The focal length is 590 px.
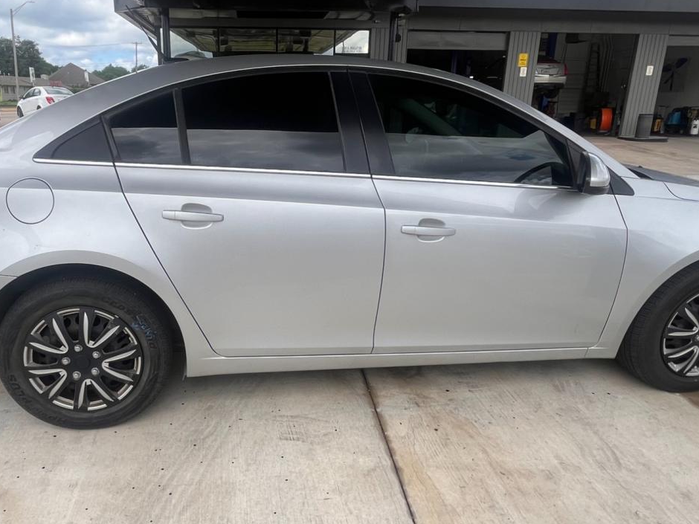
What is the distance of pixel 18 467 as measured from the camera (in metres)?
2.32

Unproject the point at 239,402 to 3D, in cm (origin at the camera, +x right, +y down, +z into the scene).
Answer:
(-56, 71, 293)

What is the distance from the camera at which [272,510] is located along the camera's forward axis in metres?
2.22

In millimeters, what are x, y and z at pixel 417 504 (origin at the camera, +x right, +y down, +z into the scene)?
(254, 939, 2331)

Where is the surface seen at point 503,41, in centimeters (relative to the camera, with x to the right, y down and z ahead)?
(428, -626, 1737)

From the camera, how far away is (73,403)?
253cm

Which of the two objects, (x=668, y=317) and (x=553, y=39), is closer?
(x=668, y=317)

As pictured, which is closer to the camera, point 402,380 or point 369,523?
point 369,523

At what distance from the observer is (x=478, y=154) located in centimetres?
289

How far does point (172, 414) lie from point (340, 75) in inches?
70.9

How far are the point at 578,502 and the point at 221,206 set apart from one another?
6.04 feet

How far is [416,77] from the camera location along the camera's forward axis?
9.42ft

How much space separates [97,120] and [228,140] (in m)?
0.58

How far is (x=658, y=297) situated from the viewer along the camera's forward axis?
10.2ft

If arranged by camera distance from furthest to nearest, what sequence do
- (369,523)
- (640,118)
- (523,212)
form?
(640,118) > (523,212) > (369,523)

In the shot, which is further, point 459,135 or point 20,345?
point 459,135

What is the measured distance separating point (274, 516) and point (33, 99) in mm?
23555

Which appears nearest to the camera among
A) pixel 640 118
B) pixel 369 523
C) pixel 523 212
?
pixel 369 523

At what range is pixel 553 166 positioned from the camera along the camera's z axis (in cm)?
292

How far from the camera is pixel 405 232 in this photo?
2.63 meters

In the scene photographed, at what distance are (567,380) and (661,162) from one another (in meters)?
12.6

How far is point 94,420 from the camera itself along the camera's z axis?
257 centimetres

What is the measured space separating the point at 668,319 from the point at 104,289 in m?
2.72
